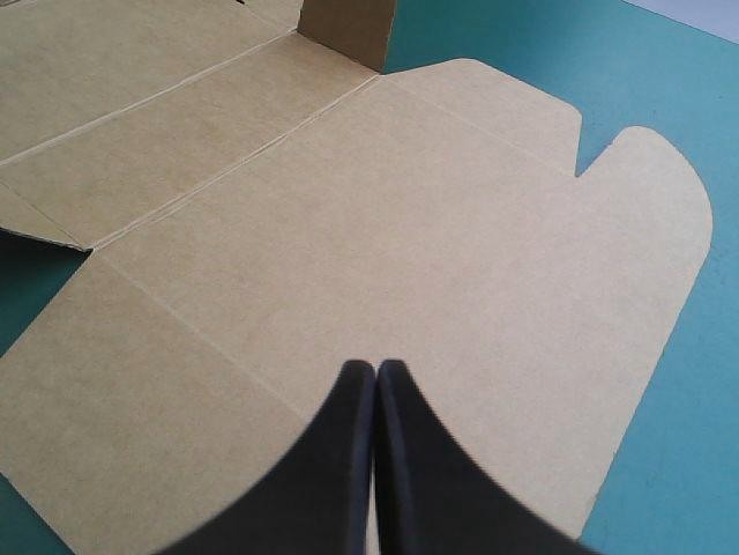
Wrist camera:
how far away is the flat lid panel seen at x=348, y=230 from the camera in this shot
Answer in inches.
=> 13.8 inches
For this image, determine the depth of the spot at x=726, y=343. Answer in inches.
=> 13.4 inches
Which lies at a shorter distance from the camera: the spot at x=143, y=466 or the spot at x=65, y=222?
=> the spot at x=143, y=466
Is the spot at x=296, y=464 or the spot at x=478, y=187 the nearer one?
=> the spot at x=296, y=464
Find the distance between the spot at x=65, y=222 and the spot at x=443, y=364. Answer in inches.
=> 8.7 inches
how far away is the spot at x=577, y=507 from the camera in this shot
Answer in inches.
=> 10.3 inches
